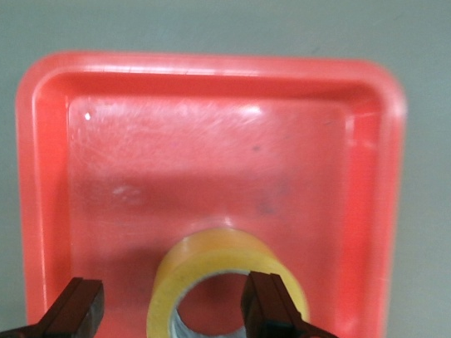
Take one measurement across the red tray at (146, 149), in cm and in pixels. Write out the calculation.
Real size ≈ 26.4 cm
Opposite edges: (22, 215), (394, 215)
Size in pixels = 394 - 22 = 372 px
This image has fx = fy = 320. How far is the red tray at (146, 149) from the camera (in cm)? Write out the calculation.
Distance from the camera = focal length * real size / size in pixels = 320 * 26.4 / 372 = 22.7 cm
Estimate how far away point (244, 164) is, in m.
0.25
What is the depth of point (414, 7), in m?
0.24
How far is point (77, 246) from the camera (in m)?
0.25
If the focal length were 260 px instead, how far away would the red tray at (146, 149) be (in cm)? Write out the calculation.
Distance from the camera = focal length * real size / size in pixels = 260 * 26.4 / 372 = 18.5 cm
